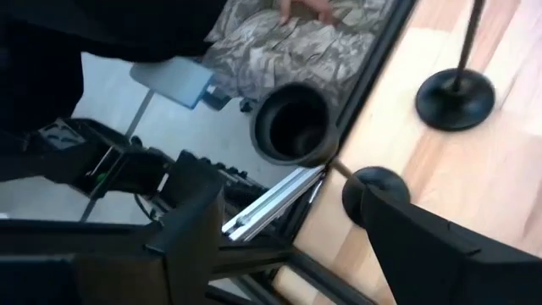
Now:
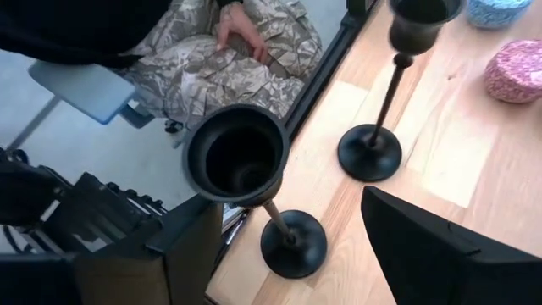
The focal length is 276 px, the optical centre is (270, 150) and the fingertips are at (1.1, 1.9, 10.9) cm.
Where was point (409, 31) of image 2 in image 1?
out of view
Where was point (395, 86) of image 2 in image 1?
[477, 17]
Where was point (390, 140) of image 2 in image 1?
[479, 82]
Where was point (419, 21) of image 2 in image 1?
out of view
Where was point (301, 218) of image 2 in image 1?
[378, 173]
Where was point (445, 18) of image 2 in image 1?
out of view
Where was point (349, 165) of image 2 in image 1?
[430, 116]
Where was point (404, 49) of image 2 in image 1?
out of view
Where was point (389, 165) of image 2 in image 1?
[478, 110]
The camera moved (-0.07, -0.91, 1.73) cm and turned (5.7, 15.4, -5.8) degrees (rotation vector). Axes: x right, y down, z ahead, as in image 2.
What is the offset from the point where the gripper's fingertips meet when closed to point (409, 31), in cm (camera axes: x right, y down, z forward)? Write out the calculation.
Same point in image 1: out of view, so can't triangulate
Depth by eye ≈ 13.0 cm
Right of the camera = (x − centre x) × depth ÷ focal length = (409 − 270) × 13.0 ÷ 276 = 6.5 cm
Down from the camera = (y − centre y) × depth ÷ focal length = (31 − 150) × 13.0 ÷ 276 = -5.6 cm
From the fingertips = (right, down, depth) − fingertips = (6.5, -5.6, 13.0) − (1.1, 1.9, 10.9) = (5.4, -7.5, 2.1) cm
Would the fingertips close on that exact spot? no
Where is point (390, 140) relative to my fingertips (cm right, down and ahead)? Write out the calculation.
Same point in image 1: (479, 82)
Lens distortion: small
Without the rotation = (479, 82) rotated by (-5.7, -15.4, 5.8) degrees = (381, 133)
Disparity in x = 381 − 390 = -9 px, too small to triangulate
Depth by eye ≈ 30.1 cm
Right of the camera ≈ 13.3 cm
Down from the camera ≈ -1.2 cm
From the fingertips = (right, down, depth) − fingertips = (13.3, -1.2, 30.1) − (1.1, 1.9, 10.9) = (12.2, -3.1, 19.2) cm
Would the fingertips close on that exact spot? no
